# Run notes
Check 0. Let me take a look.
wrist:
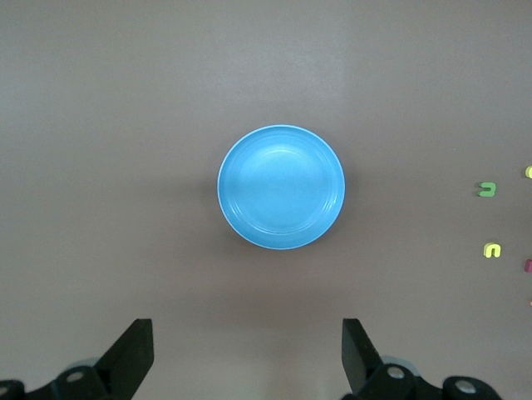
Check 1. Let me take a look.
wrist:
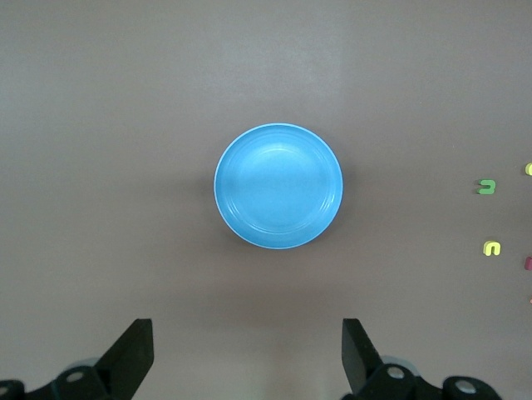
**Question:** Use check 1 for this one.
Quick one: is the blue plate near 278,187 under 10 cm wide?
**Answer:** No.

